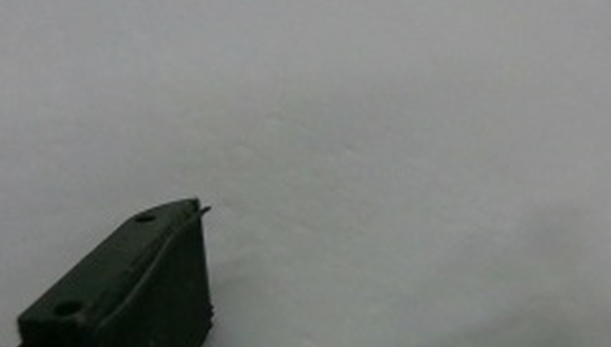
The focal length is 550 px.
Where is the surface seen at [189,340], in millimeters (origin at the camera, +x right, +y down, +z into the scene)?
(-17, 26, 87)

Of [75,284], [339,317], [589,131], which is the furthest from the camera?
[589,131]

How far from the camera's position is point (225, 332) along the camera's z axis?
0.103m

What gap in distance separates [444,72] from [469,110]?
0.54 inches

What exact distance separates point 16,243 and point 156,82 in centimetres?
4.6

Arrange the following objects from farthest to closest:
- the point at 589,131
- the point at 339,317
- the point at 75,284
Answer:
the point at 589,131, the point at 339,317, the point at 75,284

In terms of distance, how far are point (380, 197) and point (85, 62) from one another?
0.076m

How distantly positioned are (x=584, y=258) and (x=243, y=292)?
73 mm

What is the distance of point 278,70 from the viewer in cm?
14.0

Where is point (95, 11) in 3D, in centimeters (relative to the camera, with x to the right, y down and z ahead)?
(-5.2, -4.1, 14.7)

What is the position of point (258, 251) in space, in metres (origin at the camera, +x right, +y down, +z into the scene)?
(-0.009, 0.016, 0.112)

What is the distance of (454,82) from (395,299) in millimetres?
63

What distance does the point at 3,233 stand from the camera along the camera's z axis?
11.2 centimetres

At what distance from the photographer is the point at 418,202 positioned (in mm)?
120

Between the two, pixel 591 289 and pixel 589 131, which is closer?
pixel 591 289

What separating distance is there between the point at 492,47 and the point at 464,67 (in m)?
0.013

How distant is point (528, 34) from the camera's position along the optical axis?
154 mm

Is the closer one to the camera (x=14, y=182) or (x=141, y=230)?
(x=141, y=230)

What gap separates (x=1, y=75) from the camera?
13.4 centimetres

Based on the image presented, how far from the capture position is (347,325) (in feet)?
0.342

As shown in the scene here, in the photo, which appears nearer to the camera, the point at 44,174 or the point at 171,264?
the point at 171,264

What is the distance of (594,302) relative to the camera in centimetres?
10.8

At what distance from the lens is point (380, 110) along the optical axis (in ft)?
0.441
